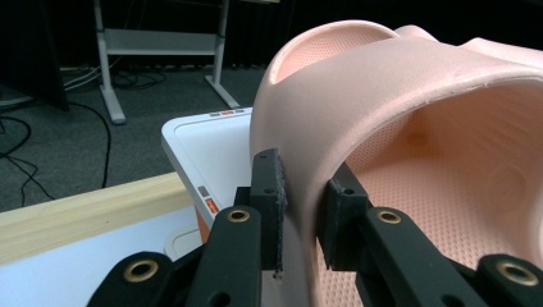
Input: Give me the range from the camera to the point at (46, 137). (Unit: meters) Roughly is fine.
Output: Roughly 1.3 m.
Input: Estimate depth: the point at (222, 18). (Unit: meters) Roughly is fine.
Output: Roughly 1.8 m.
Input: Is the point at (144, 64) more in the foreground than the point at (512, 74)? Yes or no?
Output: No.
